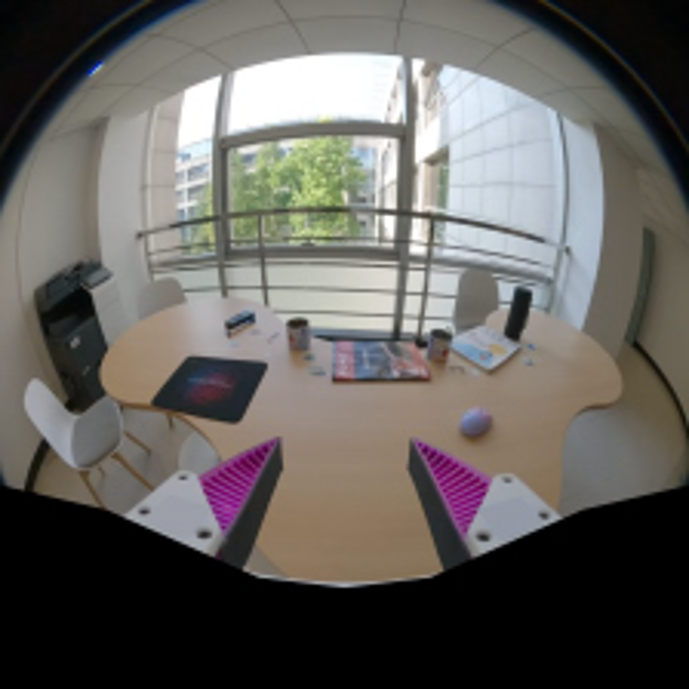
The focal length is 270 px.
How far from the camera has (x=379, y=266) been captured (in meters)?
2.035

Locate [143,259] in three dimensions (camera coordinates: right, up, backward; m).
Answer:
(-1.973, 0.818, -1.969)

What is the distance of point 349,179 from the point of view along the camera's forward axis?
1.774 meters

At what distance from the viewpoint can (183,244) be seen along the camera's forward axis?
2.032m

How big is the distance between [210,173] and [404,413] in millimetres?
2381

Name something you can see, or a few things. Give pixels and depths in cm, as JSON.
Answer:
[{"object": "dark mouse mat", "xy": [210, 386], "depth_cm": 67.5}, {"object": "wooden table", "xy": [339, 432], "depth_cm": 56.1}, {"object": "magazine", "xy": [382, 361], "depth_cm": 79.4}]

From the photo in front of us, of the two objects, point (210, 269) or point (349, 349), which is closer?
point (349, 349)

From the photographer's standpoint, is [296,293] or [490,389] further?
[296,293]

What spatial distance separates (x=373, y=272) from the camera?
2.082m

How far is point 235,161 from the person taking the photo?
1.713 meters

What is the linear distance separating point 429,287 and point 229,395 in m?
1.797

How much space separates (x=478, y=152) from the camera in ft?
5.861

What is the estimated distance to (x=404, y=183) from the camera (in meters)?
1.714

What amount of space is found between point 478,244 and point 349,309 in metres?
1.204

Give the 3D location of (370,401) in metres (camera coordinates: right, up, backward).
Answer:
(0.063, -0.141, -0.649)

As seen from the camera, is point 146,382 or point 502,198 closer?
point 146,382

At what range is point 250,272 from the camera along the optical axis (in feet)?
7.017

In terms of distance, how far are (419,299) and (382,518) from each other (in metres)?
1.934
